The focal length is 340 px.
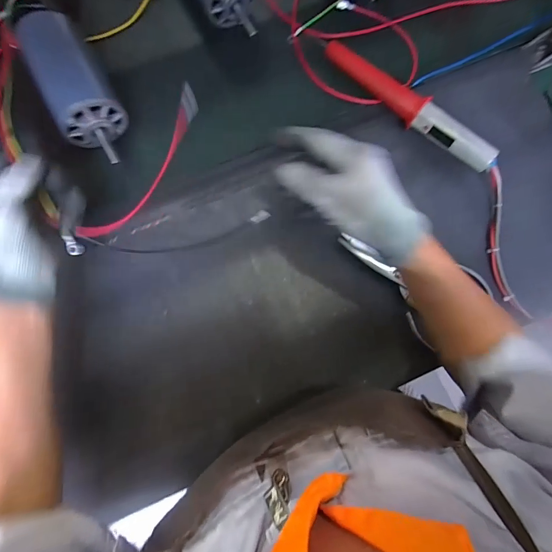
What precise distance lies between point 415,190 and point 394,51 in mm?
192

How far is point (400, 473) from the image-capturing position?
0.694ft

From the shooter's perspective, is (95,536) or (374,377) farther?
(374,377)

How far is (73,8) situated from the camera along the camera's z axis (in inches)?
17.77

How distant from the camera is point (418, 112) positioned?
1.389 ft

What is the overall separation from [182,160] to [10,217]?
0.668 ft

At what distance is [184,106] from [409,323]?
37.1 cm

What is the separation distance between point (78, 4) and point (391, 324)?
0.587 metres

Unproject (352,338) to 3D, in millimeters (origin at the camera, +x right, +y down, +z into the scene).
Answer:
(94, 77, 416)

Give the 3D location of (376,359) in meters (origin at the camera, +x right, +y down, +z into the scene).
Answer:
(0.122, 0.100, 0.409)

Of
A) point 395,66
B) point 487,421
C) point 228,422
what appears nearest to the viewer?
point 487,421

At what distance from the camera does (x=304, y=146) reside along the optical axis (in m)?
0.300

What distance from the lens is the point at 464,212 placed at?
0.461 meters

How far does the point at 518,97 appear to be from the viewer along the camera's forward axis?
50.4 cm

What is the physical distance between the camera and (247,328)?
0.420m

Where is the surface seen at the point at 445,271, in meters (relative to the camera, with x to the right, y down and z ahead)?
(0.149, -0.004, 0.298)

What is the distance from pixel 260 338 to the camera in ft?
1.375

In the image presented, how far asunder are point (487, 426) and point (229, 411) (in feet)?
0.871

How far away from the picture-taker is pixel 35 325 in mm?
293

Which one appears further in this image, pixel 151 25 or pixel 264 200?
pixel 151 25

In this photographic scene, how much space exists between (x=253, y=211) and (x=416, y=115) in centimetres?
23.7

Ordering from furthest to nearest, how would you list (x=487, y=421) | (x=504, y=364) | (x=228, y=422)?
1. (x=228, y=422)
2. (x=504, y=364)
3. (x=487, y=421)

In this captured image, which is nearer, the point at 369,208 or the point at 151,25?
the point at 369,208
